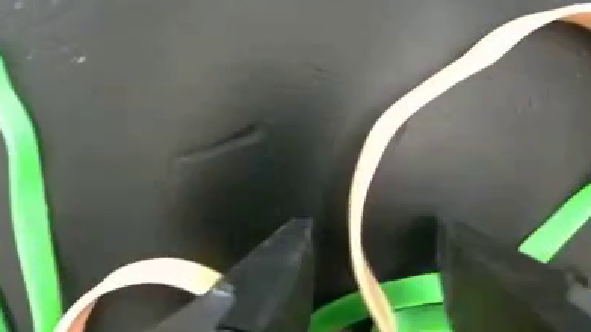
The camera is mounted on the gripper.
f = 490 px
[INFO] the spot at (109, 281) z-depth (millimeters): 98
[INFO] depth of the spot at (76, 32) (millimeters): 101
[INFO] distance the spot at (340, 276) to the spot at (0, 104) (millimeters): 77
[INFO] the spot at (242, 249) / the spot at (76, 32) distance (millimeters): 56
